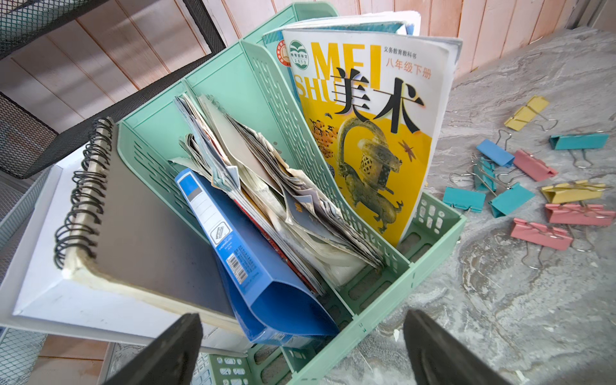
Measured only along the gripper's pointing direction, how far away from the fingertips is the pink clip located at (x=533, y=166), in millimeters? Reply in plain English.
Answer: Depth-wise, along the approach, the pink clip located at (x=533, y=166) lies in front of the fingers by 239 mm.
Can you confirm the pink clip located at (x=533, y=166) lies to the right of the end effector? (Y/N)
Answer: Y
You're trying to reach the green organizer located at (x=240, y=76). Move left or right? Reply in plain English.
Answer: With the gripper as reference, the green organizer located at (x=240, y=76) sits to the left.
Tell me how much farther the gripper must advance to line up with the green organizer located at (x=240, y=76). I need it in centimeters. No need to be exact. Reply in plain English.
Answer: The axial distance from the jaws to the green organizer located at (x=240, y=76) is 25 cm.
